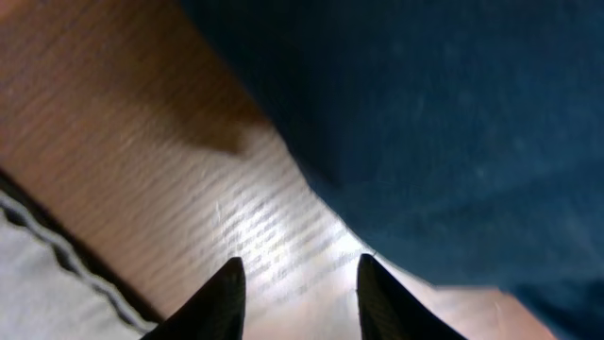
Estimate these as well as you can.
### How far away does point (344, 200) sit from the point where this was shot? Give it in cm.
Looks like 11 centimetres.

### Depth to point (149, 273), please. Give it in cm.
I'd say 15 centimetres.

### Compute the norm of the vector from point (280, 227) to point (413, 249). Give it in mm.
roughly 60 millimetres

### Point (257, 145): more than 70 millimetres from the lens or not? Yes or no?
yes

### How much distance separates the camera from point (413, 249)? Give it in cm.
12 centimetres from the camera.

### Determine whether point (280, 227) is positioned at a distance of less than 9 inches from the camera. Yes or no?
yes

